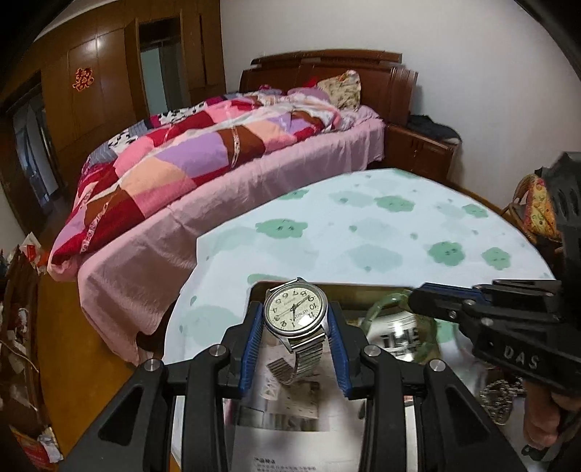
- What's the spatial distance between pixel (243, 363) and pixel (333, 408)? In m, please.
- 0.118 meters
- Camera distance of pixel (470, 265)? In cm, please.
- 24.2 centimeters
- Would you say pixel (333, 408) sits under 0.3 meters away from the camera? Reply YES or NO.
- YES
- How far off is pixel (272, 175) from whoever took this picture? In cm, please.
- 85.6 centimeters
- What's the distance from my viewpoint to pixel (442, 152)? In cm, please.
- 114.3 centimeters
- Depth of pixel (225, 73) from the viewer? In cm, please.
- 253.1 centimeters
